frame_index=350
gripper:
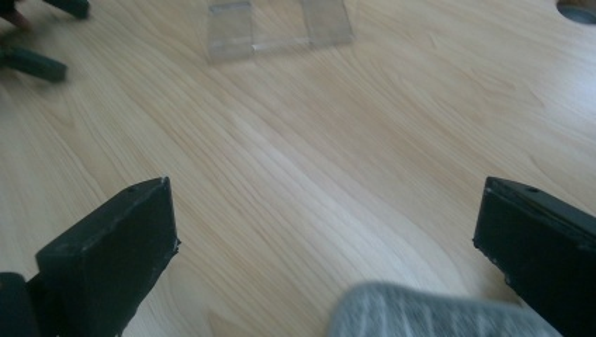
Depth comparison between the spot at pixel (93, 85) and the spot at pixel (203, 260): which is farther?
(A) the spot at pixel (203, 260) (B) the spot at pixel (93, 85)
(B)
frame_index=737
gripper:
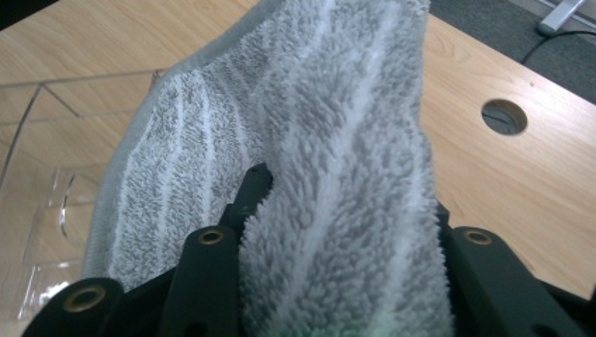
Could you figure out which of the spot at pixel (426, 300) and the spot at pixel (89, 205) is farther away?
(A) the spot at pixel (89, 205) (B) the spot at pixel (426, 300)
(A)
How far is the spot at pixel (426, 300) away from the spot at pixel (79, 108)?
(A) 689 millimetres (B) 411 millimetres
(B)
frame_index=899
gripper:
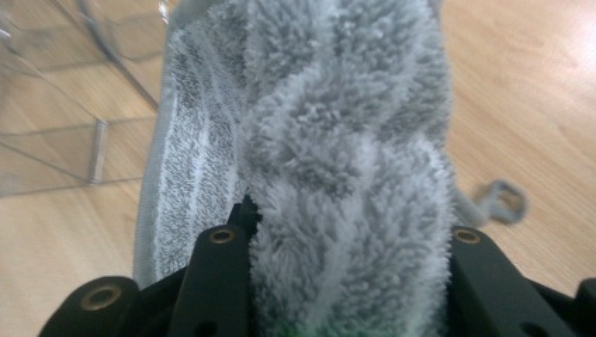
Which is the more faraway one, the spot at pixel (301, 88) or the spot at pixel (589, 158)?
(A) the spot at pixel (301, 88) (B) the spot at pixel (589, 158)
(B)
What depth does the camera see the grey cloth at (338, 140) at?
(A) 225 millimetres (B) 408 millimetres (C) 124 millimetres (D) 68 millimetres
(D)
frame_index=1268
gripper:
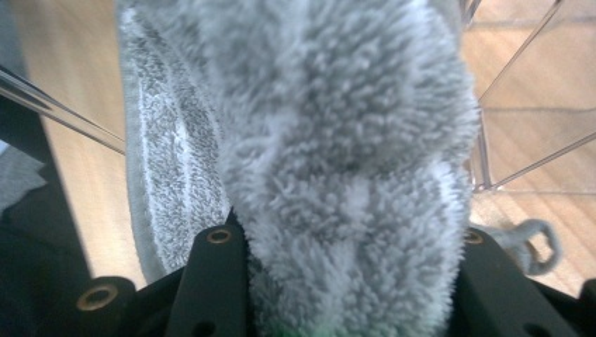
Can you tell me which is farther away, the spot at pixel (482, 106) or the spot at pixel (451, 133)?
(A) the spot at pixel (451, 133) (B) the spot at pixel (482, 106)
(B)
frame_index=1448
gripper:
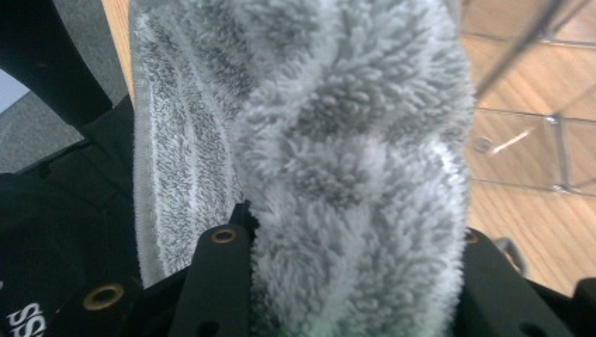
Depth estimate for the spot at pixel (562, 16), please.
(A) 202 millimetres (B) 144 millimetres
(A)
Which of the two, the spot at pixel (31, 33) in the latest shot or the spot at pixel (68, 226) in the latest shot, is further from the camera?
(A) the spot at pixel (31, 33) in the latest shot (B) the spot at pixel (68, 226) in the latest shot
(A)
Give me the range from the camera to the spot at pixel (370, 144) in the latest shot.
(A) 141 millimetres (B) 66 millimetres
(B)
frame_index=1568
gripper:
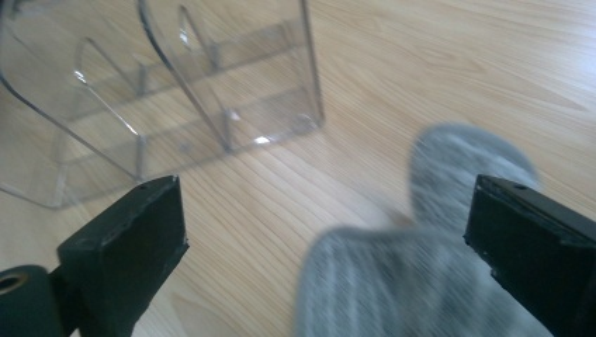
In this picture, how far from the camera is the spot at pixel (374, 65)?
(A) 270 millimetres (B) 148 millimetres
(A)
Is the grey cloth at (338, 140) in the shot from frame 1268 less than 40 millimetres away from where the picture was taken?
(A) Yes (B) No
(B)
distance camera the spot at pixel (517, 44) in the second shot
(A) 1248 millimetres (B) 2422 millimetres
(A)
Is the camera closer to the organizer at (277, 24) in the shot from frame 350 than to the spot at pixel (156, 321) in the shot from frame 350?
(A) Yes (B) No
(B)
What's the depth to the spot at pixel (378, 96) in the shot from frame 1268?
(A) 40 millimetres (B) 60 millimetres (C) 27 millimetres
(B)
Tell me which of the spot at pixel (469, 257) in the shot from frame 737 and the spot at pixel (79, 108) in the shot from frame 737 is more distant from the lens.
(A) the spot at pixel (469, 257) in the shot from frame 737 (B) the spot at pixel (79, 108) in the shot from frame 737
(B)
